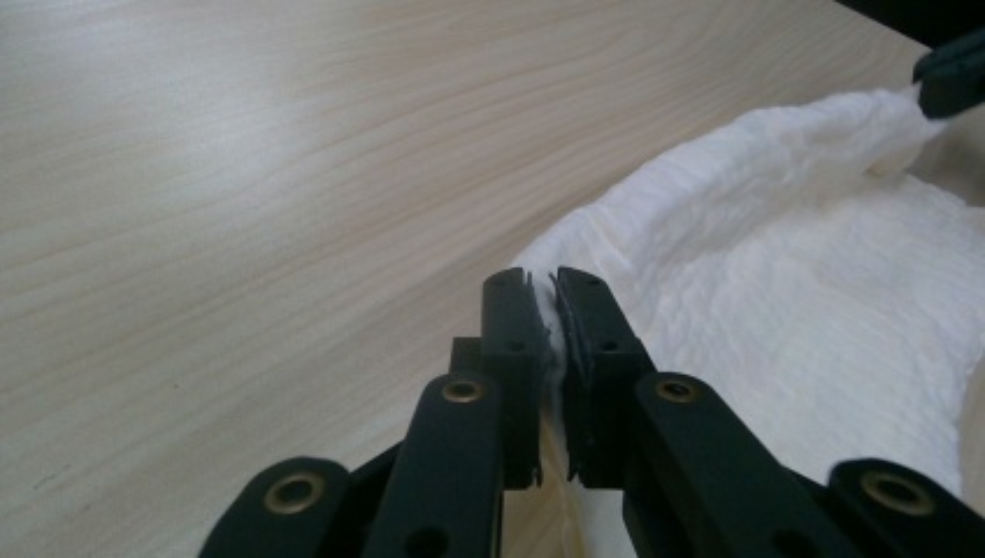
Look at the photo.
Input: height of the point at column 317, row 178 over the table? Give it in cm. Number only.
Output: 0.0
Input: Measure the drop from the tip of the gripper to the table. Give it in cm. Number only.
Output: 4.3
